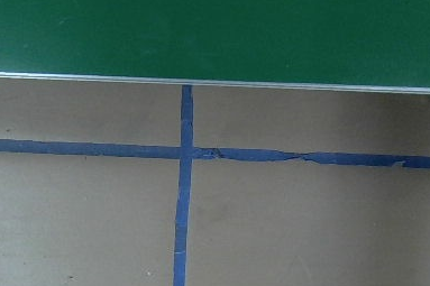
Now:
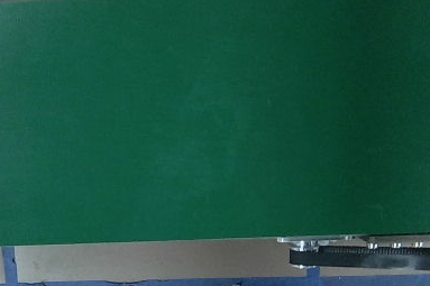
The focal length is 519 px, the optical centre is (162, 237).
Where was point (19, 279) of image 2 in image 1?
[194, 144]
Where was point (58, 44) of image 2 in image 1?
out of view
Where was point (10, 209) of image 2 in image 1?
[238, 47]
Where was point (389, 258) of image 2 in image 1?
out of view
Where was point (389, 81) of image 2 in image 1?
out of view
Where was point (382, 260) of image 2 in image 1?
out of view
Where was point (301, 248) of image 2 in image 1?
out of view
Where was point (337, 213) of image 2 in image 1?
out of view
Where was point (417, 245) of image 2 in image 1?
out of view
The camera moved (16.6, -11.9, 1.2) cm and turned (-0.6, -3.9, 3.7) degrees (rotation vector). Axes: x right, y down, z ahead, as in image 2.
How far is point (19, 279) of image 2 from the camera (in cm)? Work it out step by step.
Match in image 1: (194, 144)
Lens distortion: small
With the camera's turn undone = (194, 144) rotated by (0.6, 3.9, -3.7) degrees = (223, 135)
Parallax in x = 223 - 19 = 204 px
Pixels from centre = 223 - 162 = 61 px
Depth = (focal length * move right - pixels from centre * move ahead) / parallax = (519 * 16.6 - 61 * 1.2) / 204 = (8615.4 - 73.2) / 204 = 8542.2 / 204 = 41.9 cm
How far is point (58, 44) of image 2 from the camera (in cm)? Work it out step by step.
Match in image 1: out of view, so can't triangulate
Estimated depth ≈ 31.8 cm
